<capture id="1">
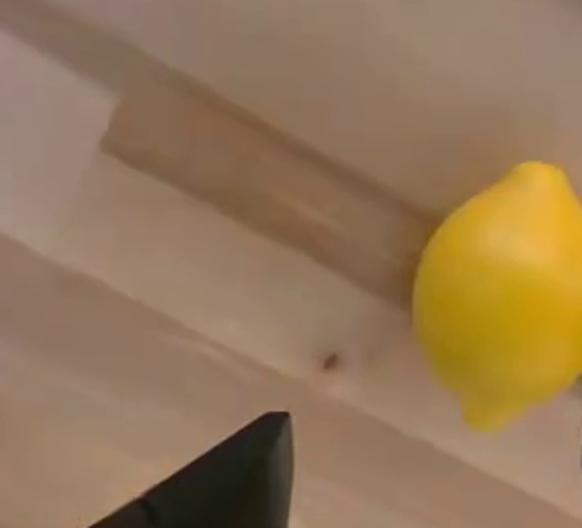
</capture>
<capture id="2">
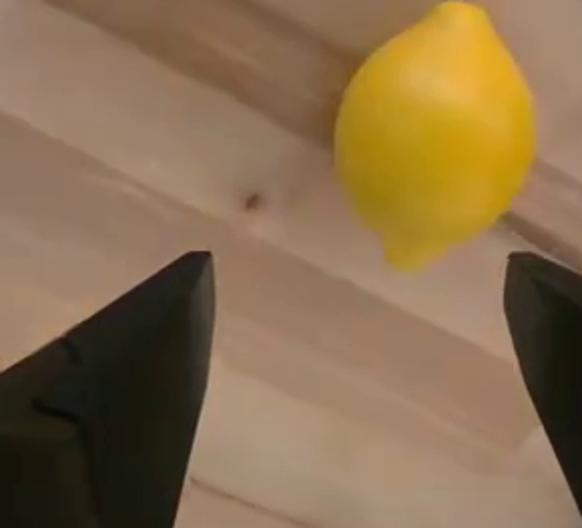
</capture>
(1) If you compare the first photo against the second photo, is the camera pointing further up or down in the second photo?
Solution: Down
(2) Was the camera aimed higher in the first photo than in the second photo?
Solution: Yes
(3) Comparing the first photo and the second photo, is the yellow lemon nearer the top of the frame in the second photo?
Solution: Yes
